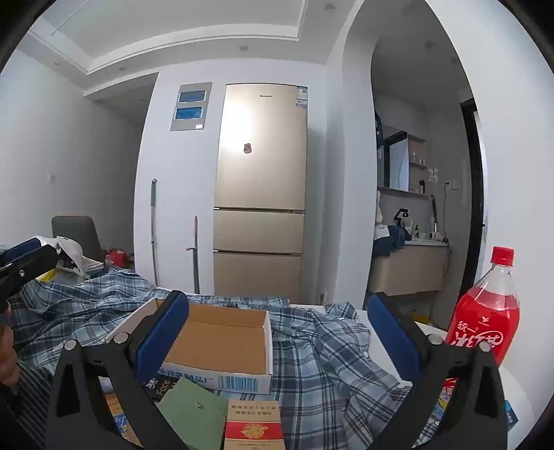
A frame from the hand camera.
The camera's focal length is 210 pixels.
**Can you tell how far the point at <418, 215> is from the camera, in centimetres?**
176.4

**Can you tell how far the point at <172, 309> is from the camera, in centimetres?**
8.5

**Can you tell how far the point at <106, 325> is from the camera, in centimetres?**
29.0

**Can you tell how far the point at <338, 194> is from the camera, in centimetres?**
139.2

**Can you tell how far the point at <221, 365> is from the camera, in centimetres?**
26.8

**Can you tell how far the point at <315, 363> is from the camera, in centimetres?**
27.6

